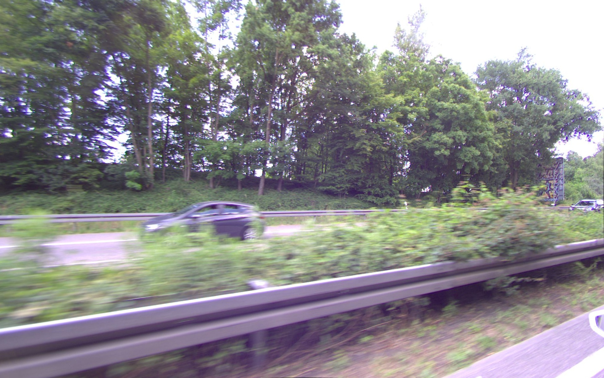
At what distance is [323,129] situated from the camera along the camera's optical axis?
27251mm

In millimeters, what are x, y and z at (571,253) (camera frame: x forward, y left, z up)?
(5128, -4424, -987)

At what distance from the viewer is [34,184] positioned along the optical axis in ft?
55.2

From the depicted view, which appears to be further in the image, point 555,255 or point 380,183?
point 380,183

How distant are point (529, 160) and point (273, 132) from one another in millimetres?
29568

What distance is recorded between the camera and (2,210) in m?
13.5

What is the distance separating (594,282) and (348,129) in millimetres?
19737

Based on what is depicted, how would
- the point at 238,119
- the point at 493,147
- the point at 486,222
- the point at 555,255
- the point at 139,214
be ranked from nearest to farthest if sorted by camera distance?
the point at 486,222 < the point at 555,255 < the point at 139,214 < the point at 238,119 < the point at 493,147

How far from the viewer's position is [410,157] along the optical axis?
86.8 ft

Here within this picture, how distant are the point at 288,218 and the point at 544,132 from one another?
31583 mm

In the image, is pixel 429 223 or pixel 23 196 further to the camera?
pixel 23 196

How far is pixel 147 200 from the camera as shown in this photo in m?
17.5

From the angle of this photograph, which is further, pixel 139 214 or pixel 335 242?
pixel 139 214

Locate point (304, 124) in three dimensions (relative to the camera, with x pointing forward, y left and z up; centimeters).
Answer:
(2266, 1, 471)

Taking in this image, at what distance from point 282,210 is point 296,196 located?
1079 cm

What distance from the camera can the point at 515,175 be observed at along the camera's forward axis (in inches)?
1531

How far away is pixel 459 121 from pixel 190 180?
21.8m

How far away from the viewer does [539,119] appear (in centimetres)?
3153

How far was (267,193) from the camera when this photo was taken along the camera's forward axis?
21.5 metres

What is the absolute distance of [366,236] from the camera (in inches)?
155

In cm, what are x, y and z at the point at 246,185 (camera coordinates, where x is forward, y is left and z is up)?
(2257, 420, 44)

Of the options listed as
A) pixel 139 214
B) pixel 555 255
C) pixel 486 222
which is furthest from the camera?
pixel 139 214

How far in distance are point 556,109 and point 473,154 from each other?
38.0ft
